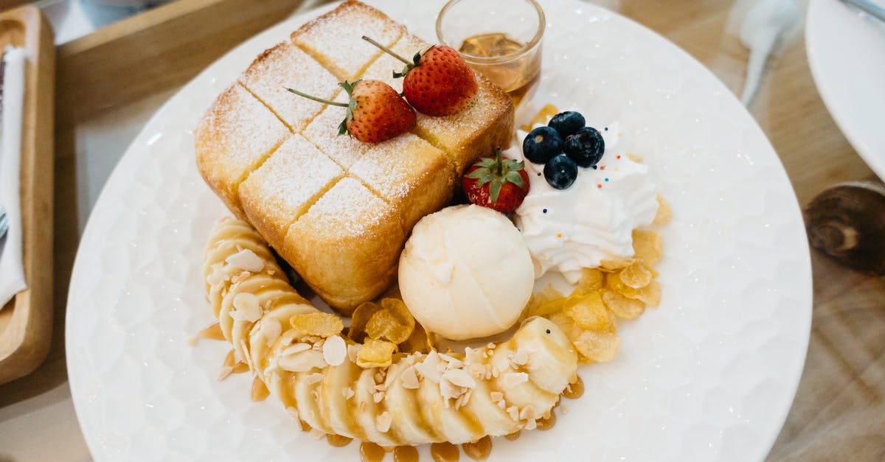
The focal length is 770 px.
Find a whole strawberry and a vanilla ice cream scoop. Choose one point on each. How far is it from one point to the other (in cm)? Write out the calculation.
Whole strawberry: pixel (372, 110), depth ≈ 30.1 cm
Vanilla ice cream scoop: pixel (466, 273), depth ≈ 29.8 cm
Difference across the image ≈ 7.3 cm
Depth difference = 30.1 - 29.8 = 0.3 cm
Straight-line distance = sqrt(difference across the image^2 + depth difference^2) = sqrt(7.3^2 + 0.3^2) = 7.3 cm
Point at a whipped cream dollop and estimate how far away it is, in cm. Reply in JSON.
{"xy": [585, 210], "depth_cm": 31.8}
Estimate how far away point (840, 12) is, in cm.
32.4
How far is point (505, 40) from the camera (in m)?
0.376
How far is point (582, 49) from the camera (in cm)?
38.8
